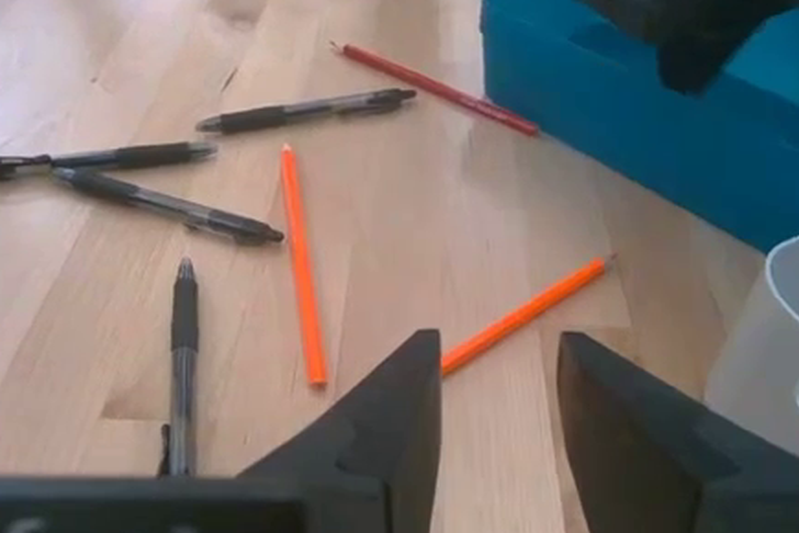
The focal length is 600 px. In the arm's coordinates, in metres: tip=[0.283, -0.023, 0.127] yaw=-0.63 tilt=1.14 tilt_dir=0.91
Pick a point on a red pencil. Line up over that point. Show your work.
Red pencil: pixel (351, 52)
Spot straight below the gripper: below the picture
Gap right in the picture ≈ -0.070 m
Gap up in the picture ≈ 0.360 m
Picture right, in the arm's axes = (cos(yaw), sin(yaw)) = (cos(-0.63), sin(-0.63)) = (0.808, -0.589)
Picture up, in the arm's axes = (-sin(yaw), cos(yaw)) = (0.589, 0.808)
Move = gap right * picture right + gap up * picture up = -0.070 * (0.808, -0.589) + 0.360 * (0.589, 0.808) = (0.155, 0.332) m
Target = tip + move = (0.283, -0.023) + (0.155, 0.332) = (0.438, 0.309) m
Length of the move = sqrt(0.155^2 + 0.332^2) = 0.366 m
Lined up to begin with (within 0.02 m)? 0.366 >= 0.02, so no
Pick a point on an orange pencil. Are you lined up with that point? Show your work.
Orange pencil: pixel (298, 236)
Spot straight below the gripper: below the picture
Gap right in the picture ≈ -0.078 m
Gap up in the picture ≈ 0.172 m
Picture right, in the arm's axes = (cos(yaw), sin(yaw)) = (cos(-0.63), sin(-0.63)) = (0.808, -0.589)
Picture up, in the arm's axes = (-sin(yaw), cos(yaw)) = (0.589, 0.808)
Move = gap right * picture right + gap up * picture up = -0.078 * (0.808, -0.589) + 0.172 * (0.589, 0.808) = (0.038, 0.185) m
Target = tip + move = (0.283, -0.023) + (0.038, 0.185) = (0.321, 0.162) m
Length of the move = sqrt(0.038^2 + 0.185^2) = 0.189 m
Lined up (within 0.02 m)? 0.189 >= 0.02, so no
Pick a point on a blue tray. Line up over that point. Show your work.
Blue tray: pixel (783, 149)
Spot straight below the gripper: below the picture
Gap right in the picture ≈ 0.161 m
Gap up in the picture ≈ 0.185 m
Picture right, in the arm's axes = (cos(yaw), sin(yaw)) = (cos(-0.63), sin(-0.63)) = (0.808, -0.589)
Picture up, in the arm's axes = (-sin(yaw), cos(yaw)) = (0.589, 0.808)
Move = gap right * picture right + gap up * picture up = 0.161 * (0.808, -0.589) + 0.185 * (0.589, 0.808) = (0.239, 0.055) m
Target = tip + move = (0.283, -0.023) + (0.239, 0.055) = (0.522, 0.032) m
Length of the move = sqrt(0.239^2 + 0.055^2) = 0.245 m
Lined up to begin with (within 0.02 m)? 0.245 >= 0.02, so no
